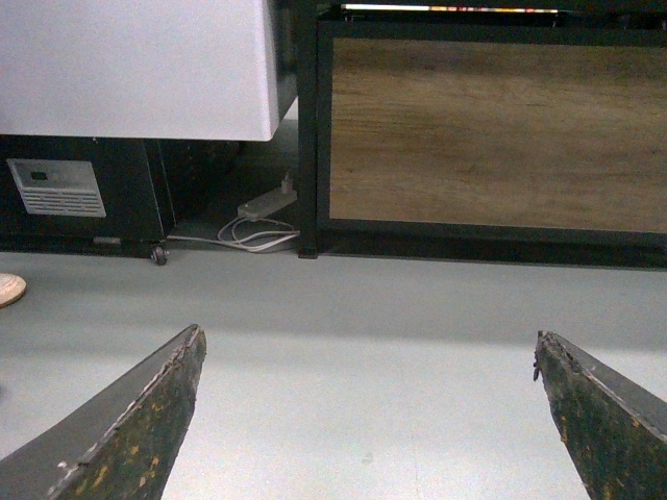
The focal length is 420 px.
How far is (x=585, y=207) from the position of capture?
38.43 inches

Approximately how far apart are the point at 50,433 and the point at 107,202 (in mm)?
1102

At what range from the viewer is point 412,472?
626mm

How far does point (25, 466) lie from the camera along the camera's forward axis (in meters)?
0.06

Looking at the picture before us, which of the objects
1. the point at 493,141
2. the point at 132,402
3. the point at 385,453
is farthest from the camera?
the point at 493,141

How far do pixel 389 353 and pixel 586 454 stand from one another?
77.7 cm

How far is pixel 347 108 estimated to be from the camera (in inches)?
34.68

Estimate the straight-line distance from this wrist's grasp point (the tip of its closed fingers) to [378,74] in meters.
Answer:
0.85

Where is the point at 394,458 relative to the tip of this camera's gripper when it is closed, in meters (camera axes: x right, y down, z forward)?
(0.088, 0.296, 0.545)

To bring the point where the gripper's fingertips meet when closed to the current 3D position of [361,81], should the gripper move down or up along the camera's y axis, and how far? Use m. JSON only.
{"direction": "up", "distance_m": 0.380}

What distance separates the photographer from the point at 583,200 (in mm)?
966

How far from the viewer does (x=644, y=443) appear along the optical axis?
0.226 feet

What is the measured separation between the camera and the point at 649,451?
0.07 metres

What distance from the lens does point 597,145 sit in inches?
35.19

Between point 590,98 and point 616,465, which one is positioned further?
point 590,98

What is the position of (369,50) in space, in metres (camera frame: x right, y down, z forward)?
(0.074, -0.414, 0.835)

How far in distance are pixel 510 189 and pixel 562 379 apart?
0.95 m

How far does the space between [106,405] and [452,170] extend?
37.21 inches

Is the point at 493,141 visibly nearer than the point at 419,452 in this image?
No

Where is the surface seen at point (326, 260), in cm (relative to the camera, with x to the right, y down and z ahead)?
(-1.6, 1.4, 111.8)

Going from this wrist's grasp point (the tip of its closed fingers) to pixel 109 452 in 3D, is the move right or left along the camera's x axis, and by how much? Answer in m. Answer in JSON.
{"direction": "left", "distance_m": 0.044}

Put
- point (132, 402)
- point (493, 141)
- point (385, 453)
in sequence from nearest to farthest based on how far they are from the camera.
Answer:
point (132, 402) → point (385, 453) → point (493, 141)

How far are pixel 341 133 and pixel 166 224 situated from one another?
0.52 metres

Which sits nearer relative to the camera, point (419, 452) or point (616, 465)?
point (616, 465)

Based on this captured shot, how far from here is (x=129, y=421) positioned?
2.70 inches

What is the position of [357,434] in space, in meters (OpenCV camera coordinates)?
(0.042, 0.295, 0.683)

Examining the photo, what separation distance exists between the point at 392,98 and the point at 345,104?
0.10m
